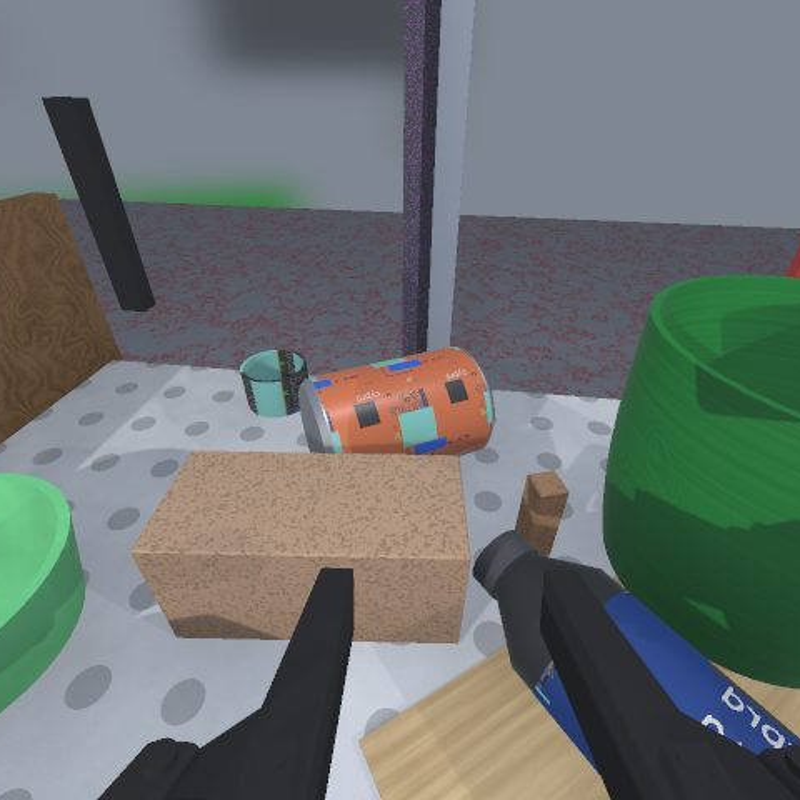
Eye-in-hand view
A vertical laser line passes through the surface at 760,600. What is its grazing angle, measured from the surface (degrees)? 6
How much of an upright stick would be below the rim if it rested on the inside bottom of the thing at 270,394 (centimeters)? 2.7
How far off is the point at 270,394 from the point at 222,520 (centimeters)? 16.5
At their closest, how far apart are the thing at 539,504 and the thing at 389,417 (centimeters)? 5.3
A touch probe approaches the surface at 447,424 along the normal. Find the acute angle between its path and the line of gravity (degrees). 70
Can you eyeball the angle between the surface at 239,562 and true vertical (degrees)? 1
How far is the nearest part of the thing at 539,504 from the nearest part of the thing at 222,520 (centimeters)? 3.6
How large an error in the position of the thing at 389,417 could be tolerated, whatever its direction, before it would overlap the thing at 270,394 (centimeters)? 4.4
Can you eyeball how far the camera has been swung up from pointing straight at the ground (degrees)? 55
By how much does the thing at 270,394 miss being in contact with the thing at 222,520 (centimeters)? 11.2
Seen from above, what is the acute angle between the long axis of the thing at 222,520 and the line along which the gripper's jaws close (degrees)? 1
